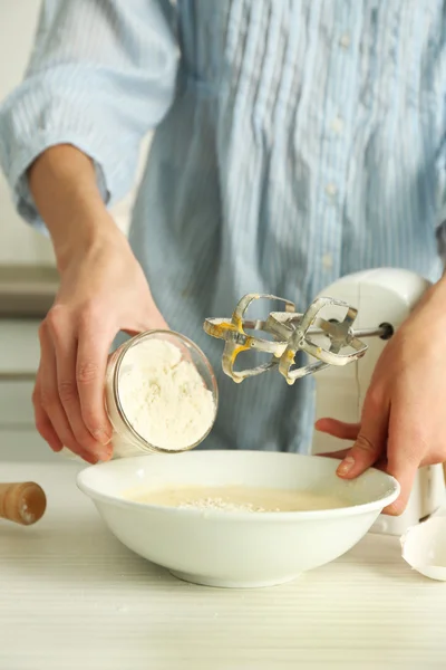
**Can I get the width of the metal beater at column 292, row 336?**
About 5.6 centimeters.

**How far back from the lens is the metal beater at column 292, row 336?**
About 92.6 centimeters.

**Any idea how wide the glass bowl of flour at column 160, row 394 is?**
About 8.2 centimeters.

